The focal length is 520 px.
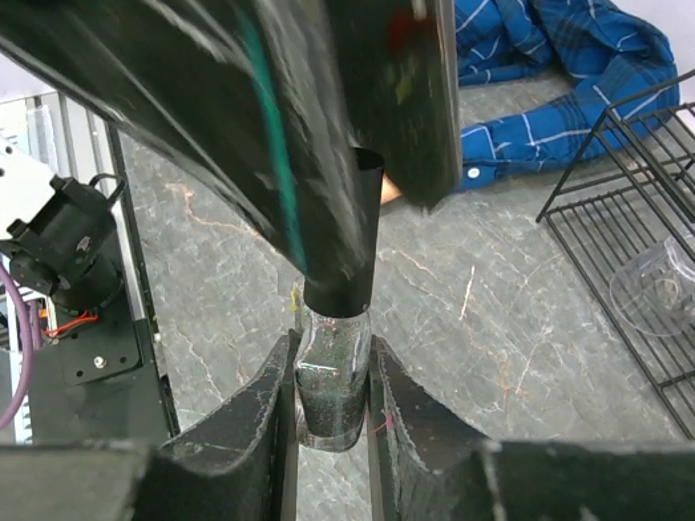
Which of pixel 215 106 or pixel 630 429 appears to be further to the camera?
pixel 630 429

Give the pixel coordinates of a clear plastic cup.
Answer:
(665, 283)

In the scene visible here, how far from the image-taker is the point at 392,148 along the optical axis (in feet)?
0.382

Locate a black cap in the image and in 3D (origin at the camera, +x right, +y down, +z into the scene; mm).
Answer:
[340,298], at (-2, 8, 116)

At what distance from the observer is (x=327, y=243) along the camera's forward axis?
3.58 inches

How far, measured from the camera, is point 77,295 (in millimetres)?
469

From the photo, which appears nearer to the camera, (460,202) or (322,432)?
(322,432)

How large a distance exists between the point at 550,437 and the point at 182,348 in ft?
1.169

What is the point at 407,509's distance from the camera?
6.4 centimetres

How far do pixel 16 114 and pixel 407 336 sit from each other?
0.561 m

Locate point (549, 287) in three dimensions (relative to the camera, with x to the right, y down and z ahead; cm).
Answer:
(21.5, 2.9, 55.3)

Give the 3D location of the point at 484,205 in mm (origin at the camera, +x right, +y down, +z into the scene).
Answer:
(159, -64, 608)

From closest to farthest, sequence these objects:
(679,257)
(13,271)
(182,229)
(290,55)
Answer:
(290,55) < (13,271) < (679,257) < (182,229)

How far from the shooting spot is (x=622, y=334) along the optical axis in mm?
521

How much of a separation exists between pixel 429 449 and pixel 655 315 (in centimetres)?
51.7

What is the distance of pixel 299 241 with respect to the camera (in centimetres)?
9.3

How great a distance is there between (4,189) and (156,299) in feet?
0.619

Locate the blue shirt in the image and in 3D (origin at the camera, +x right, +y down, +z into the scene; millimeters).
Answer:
(542, 36), at (250, -287, 672)

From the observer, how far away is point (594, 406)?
488 mm

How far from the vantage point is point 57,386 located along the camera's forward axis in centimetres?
47.4
